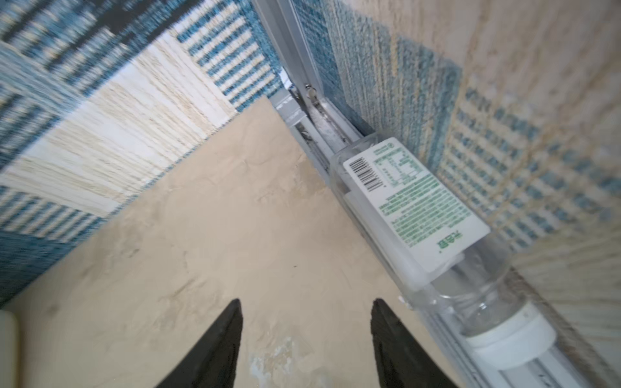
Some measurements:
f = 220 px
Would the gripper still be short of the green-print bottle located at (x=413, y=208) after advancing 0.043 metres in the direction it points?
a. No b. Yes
b. Yes

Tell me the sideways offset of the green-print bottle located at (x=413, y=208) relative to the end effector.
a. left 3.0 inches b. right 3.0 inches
b. right 3.0 inches

